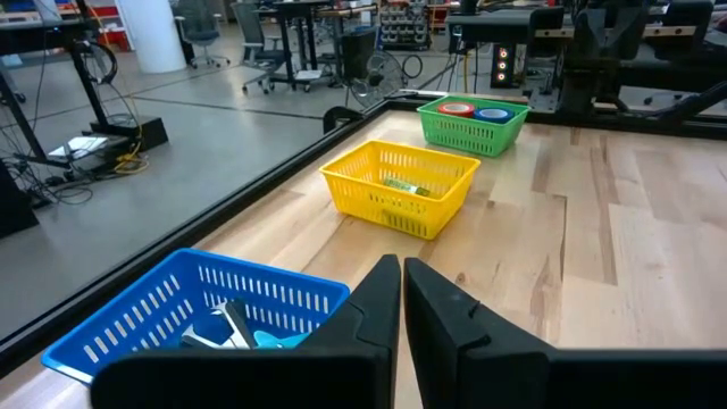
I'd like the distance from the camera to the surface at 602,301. Roughly 31.5 centimeters
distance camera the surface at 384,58 Roughly 333.8 centimeters
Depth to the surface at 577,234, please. Roughly 39.5 centimeters
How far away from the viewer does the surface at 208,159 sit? Roughly 234.5 centimeters
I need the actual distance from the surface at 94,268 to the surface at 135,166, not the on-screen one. Roughly 102.9 centimeters
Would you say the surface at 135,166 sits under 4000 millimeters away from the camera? Yes
